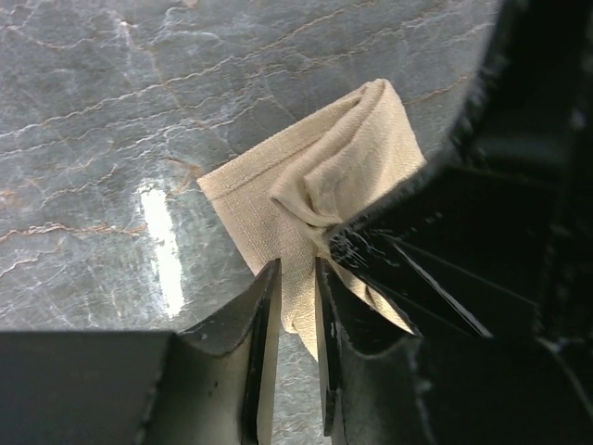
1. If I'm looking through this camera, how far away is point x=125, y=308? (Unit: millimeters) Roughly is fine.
163mm
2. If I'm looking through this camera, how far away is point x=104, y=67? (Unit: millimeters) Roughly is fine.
144mm
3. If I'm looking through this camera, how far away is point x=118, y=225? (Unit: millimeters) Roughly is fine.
156mm
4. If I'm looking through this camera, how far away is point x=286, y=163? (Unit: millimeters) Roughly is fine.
149mm
